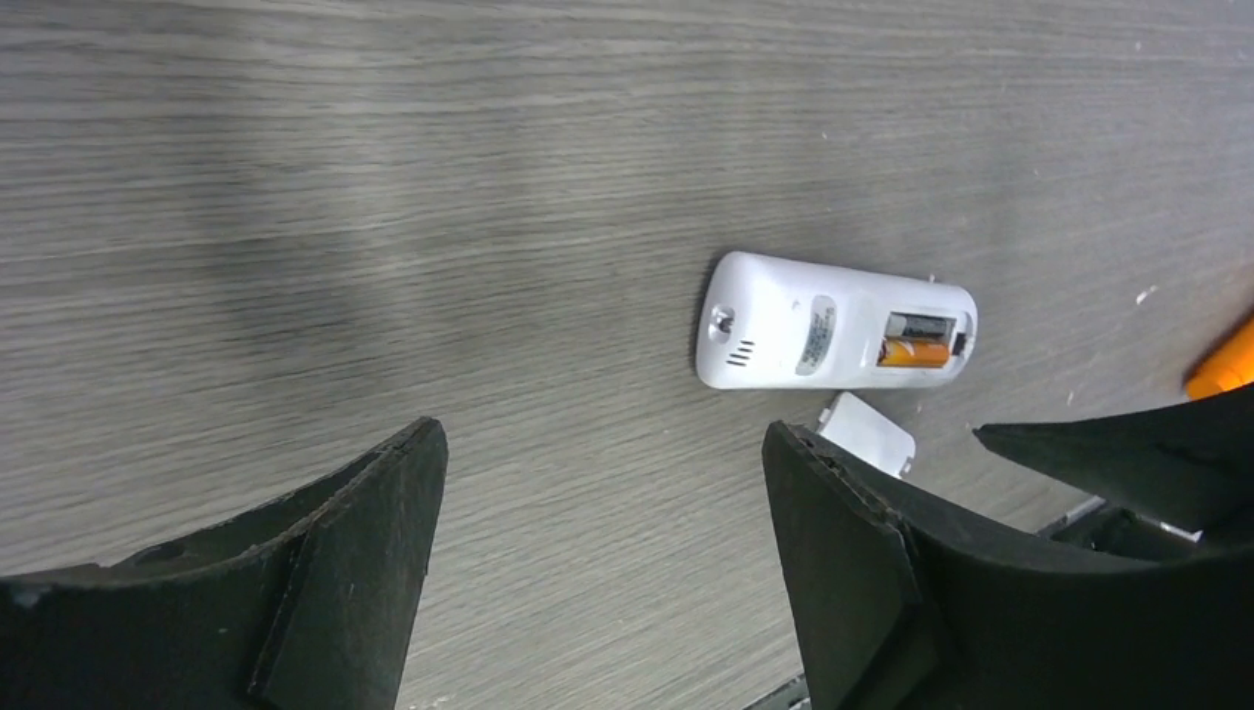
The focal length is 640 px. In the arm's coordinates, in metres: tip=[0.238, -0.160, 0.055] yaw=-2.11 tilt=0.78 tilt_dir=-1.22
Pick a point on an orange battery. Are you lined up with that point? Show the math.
Orange battery: at (902, 354)
Where the gripper would land, going straight down: (532, 380)
Gap right in the image: about 0.143 m
Gap up in the image: about -0.010 m, ignoring height (the point only appears above the landing spot because of the viewpoint)
Image right, in the arm's axes = (cos(yaw), sin(yaw)) = (cos(-2.11), sin(-2.11)) = (-0.513, -0.858)
Image up, in the arm's axes = (-sin(yaw), cos(yaw)) = (0.858, -0.513)
Move = gap right * image right + gap up * image up = 0.143 * (-0.513, -0.858) + (-0.010) * (0.858, -0.513) = (-0.082, -0.118) m
Goal = tip + move = (0.238, -0.160) + (-0.082, -0.118) = (0.156, -0.278) m
Distance to move = sqrt((-0.082)^2 + (-0.118)^2) = 0.144 m
Lined up (within 0.02 m)? 0.144 >= 0.02, so no
